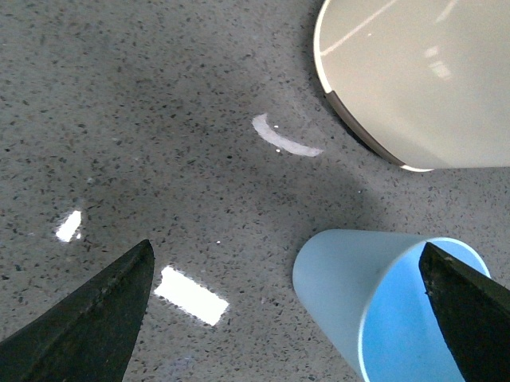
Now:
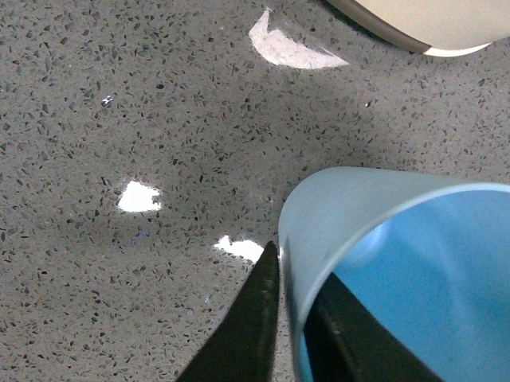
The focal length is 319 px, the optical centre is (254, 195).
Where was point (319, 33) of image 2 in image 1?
[336, 141]
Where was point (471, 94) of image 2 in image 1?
[424, 195]
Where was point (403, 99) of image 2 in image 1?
[382, 192]
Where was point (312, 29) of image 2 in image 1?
[332, 137]
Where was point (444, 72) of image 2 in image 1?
[408, 178]
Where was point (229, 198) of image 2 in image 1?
[261, 243]
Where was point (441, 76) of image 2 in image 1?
[407, 180]
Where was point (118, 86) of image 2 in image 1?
[203, 152]
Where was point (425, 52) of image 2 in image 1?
[400, 166]
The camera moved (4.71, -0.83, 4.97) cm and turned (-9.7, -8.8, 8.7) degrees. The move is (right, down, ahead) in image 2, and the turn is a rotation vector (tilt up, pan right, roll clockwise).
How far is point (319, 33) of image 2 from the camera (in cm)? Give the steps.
Same point in image 1: (336, 141)
Lens distortion: small
Corrected for the turn = (336, 141) rotated by (9.7, 8.8, -8.7) degrees = (382, 61)
Disparity in x = 382 − 319 = 63 px
Pixels from centre = 382 − 254 = 128 px
Depth = (focal length × move right − pixels from centre × move ahead) ÷ disparity = (319 × 4.71 − 128 × 4.97) ÷ 63 = (1502.49 − 636.16) ÷ 63 = 866.33 ÷ 63 = 13.8 cm
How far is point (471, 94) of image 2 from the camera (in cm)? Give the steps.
Same point in image 1: (424, 195)
Lens distortion: small
Corrected for the turn = (424, 195) rotated by (9.7, 8.8, -8.7) degrees = (491, 104)
Disparity in x = 491 − 471 = 20 px
Pixels from centre = 491 − 254 = 237 px
Depth = (focal length × move right − pixels from centre × move ahead) ÷ disparity = (319 × 4.71 − 237 × 4.97) ÷ 20 = (1502.49 − 1177.89) ÷ 20 = 324.6 ÷ 20 = 16.2 cm
